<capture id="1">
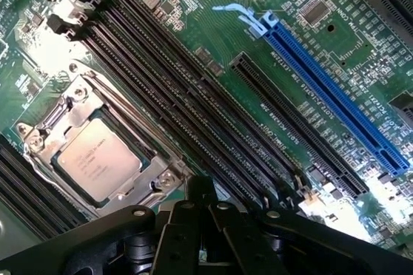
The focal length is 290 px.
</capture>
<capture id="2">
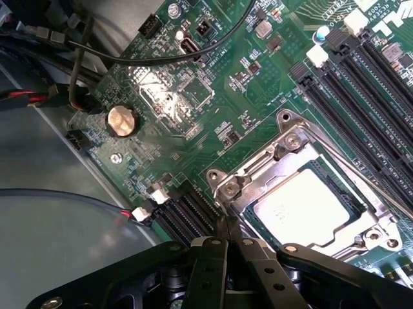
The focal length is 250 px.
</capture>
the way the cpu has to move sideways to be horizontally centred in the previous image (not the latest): right.
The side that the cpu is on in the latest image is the right.
